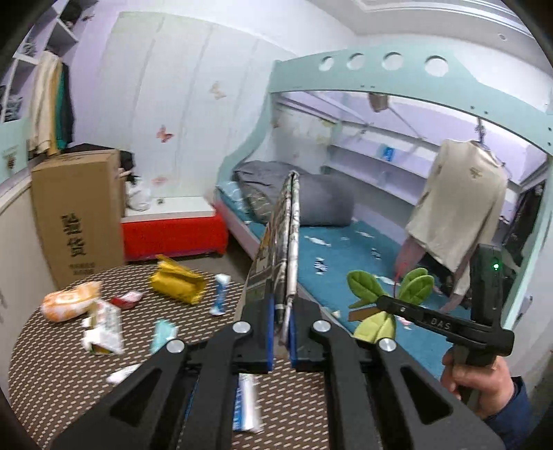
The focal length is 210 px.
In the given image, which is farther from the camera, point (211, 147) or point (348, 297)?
point (211, 147)

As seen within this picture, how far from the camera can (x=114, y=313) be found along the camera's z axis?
9.25 inches

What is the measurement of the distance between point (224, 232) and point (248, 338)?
60.79 inches

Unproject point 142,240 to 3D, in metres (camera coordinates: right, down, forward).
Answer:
(-0.895, 0.063, 1.203)

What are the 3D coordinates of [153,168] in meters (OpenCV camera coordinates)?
(-0.936, -0.471, 1.348)

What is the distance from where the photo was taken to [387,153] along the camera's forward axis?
5.280 ft

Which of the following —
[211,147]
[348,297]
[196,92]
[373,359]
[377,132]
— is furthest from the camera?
[377,132]

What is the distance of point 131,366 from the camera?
0.614 ft

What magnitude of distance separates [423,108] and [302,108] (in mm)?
1139

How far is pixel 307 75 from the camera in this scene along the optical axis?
1.14 m

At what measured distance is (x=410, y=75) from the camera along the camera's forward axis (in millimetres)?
616

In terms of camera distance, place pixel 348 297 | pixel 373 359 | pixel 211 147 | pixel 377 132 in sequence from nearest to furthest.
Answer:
1. pixel 373 359
2. pixel 348 297
3. pixel 211 147
4. pixel 377 132

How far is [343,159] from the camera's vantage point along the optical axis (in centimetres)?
207.6

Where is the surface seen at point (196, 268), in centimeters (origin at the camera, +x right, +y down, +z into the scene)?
(-60.1, 27.3, 146.5)

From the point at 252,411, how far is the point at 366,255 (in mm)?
1297

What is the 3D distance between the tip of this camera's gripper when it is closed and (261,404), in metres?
0.20

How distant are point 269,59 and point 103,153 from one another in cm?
147.1

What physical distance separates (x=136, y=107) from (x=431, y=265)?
2.41m

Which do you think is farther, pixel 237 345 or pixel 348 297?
pixel 348 297

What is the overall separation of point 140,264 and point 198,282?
4.212 ft

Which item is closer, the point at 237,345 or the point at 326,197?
the point at 237,345

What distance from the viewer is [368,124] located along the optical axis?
1.78m

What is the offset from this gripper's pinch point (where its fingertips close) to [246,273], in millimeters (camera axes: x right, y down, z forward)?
(-236, 281, 1439)

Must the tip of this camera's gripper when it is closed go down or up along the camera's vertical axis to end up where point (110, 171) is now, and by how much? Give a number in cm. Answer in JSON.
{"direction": "up", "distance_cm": 29.4}

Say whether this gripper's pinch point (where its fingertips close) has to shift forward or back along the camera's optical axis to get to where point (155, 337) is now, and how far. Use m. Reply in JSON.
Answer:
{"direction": "forward", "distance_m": 0.112}

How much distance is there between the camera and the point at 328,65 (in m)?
1.03

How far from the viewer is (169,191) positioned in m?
1.51
